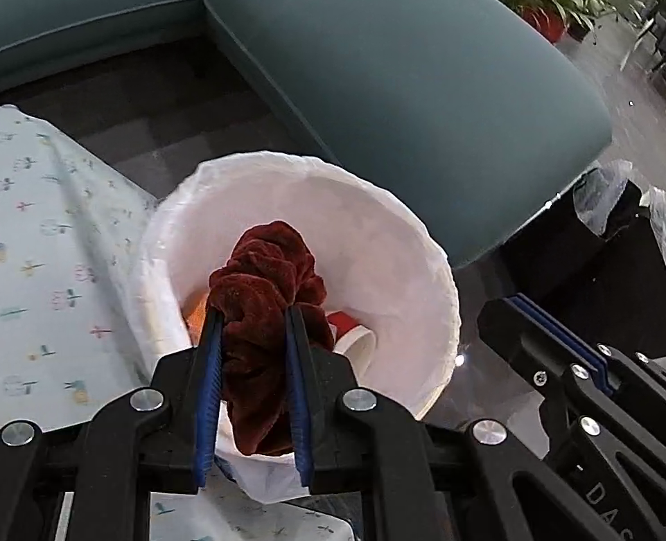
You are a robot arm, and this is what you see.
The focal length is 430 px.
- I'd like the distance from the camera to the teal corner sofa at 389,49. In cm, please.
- 59.9 cm.
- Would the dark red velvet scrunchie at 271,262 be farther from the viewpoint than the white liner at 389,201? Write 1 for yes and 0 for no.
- 0
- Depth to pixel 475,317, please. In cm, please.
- 91.9 cm.
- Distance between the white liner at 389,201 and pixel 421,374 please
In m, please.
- 0.150 m.
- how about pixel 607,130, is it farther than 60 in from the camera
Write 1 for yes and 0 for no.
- 0
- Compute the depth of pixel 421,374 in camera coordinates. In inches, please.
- 13.0 in.
